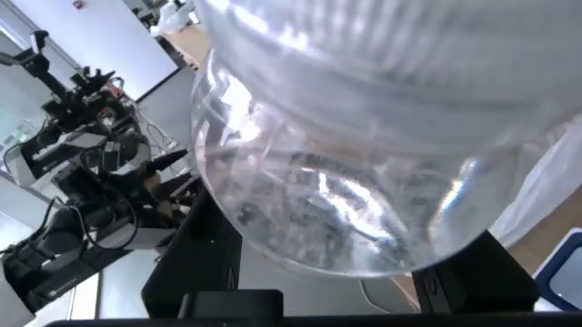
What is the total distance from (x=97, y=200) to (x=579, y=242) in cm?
68.5

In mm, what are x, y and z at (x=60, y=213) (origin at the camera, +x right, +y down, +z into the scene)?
(-391, 90, 495)

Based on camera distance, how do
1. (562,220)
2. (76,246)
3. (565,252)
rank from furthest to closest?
(76,246)
(562,220)
(565,252)

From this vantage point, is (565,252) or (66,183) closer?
(565,252)

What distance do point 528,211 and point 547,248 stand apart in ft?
0.242

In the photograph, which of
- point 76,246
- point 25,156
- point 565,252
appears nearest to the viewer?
point 565,252

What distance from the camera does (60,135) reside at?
103.0cm

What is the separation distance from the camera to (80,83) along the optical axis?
4.714 feet

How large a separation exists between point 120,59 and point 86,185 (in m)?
4.235

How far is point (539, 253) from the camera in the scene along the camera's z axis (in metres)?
0.394

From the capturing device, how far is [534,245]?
402 millimetres

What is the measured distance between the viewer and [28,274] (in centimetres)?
48.9

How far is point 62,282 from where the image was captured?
0.520 m

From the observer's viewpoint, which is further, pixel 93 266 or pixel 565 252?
pixel 93 266

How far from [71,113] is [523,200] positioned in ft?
4.451

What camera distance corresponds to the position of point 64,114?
1.067 metres

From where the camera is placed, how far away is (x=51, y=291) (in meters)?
0.514

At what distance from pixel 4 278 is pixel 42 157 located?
69.5 cm

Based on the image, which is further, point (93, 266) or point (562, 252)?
point (93, 266)

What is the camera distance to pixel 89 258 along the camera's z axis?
0.527m

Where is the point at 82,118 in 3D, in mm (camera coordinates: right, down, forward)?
(-808, -166, 1133)

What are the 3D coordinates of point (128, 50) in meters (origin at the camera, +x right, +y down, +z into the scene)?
(-2.210, -1.514, 3.994)

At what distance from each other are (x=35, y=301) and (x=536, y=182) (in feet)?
2.616
